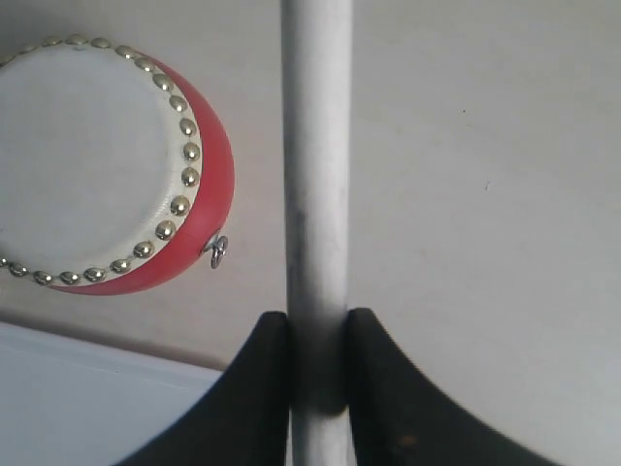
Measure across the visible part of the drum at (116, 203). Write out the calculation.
Real size ~ 12.5 cm
Endpoints: (116, 45), (116, 293)
Size in the image = 293 - 45 = 248 px
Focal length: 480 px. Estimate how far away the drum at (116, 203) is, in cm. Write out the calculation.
Distance from the camera = focal length * real size / size in the image = 480 * 12.5 / 248 = 24.2 cm
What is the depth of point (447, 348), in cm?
31.9
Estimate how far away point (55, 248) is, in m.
0.222
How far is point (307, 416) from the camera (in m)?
0.106
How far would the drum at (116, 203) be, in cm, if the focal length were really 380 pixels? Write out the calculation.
Distance from the camera = focal length * real size / size in the image = 380 * 12.5 / 248 = 19.2 cm
